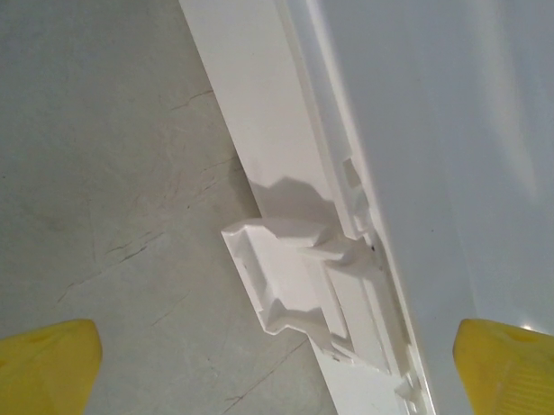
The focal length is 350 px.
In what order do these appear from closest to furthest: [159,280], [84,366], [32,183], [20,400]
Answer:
1. [20,400]
2. [84,366]
3. [32,183]
4. [159,280]

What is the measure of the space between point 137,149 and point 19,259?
0.051 m

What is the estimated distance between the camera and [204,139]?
5.40 inches

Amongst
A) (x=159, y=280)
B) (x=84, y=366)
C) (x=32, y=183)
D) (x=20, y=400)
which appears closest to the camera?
(x=20, y=400)

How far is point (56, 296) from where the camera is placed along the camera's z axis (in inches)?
4.54

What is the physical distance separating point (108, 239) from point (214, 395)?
0.080 metres

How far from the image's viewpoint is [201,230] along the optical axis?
0.140 meters

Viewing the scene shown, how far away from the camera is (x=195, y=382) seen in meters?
0.143

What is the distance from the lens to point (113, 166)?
0.121 meters

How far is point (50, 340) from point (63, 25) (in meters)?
0.095

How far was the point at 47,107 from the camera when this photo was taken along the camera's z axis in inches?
4.33

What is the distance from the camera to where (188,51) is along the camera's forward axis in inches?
5.17

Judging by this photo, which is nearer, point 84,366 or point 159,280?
point 84,366

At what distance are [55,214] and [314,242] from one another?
84 millimetres

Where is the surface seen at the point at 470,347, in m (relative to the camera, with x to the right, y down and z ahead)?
(0.048, 0.035, 0.087)

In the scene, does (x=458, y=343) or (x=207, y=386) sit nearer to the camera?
(x=458, y=343)

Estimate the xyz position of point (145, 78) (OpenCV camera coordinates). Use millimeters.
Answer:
(-47, -46, 124)

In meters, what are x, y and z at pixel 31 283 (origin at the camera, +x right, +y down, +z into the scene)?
(-0.078, 0.024, 0.111)

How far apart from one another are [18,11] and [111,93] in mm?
33

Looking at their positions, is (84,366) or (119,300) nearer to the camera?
(84,366)

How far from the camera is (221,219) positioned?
0.471 ft

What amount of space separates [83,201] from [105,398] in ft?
0.234

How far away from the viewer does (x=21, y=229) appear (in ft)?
0.357
